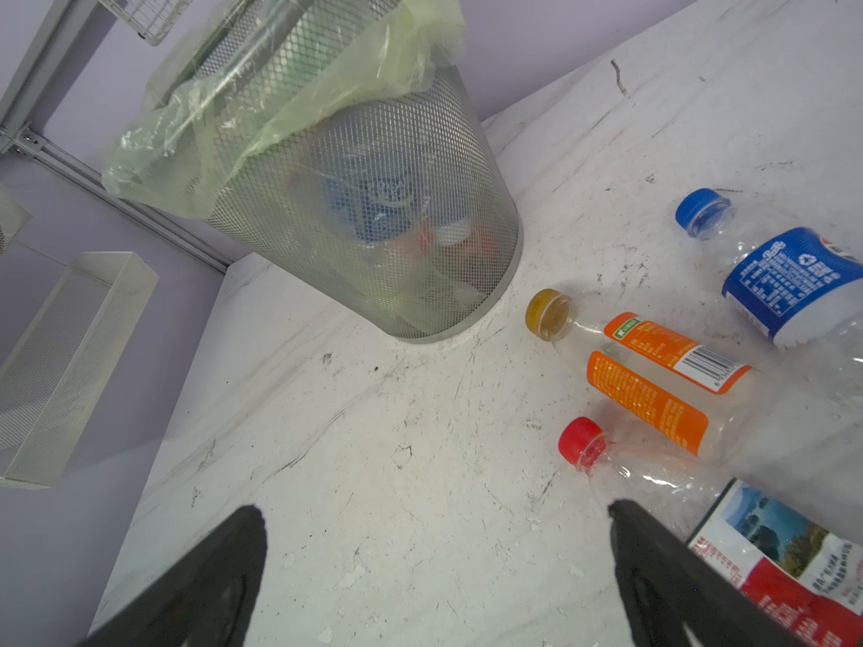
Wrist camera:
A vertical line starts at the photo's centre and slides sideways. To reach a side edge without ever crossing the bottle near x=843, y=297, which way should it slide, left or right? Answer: left
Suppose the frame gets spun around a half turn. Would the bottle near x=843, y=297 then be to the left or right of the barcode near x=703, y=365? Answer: left
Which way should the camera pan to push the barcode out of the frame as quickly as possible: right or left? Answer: left
